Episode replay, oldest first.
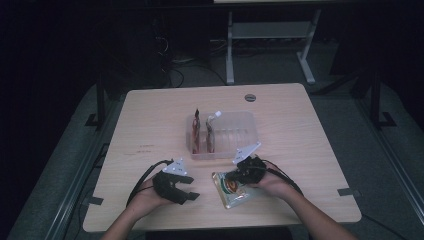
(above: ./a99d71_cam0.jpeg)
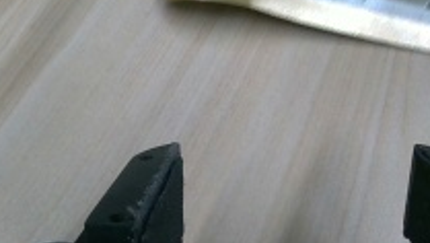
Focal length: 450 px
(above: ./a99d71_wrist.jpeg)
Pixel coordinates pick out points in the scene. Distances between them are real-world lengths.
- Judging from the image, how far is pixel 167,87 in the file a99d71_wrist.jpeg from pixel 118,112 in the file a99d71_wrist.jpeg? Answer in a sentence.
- I get 0.017 meters.
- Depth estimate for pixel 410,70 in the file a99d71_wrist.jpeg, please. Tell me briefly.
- Roughly 0.156 meters from the viewpoint.
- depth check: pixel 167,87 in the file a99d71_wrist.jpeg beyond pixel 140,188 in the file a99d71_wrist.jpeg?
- Yep
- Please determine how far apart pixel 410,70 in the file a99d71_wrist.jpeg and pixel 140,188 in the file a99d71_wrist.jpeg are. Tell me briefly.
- About 0.117 meters apart.
